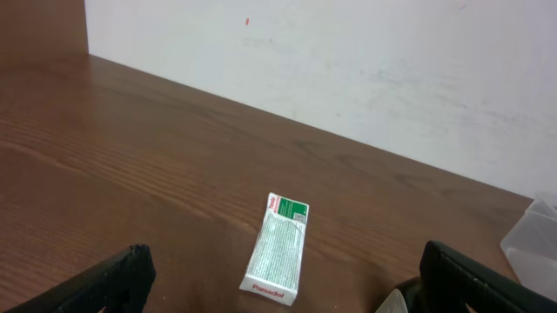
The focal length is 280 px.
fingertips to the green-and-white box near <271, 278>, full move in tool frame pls Left 0.8 centimeters, then down 13.6 centimeters, then forward 10.7 centimeters
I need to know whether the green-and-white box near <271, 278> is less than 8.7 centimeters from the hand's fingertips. No
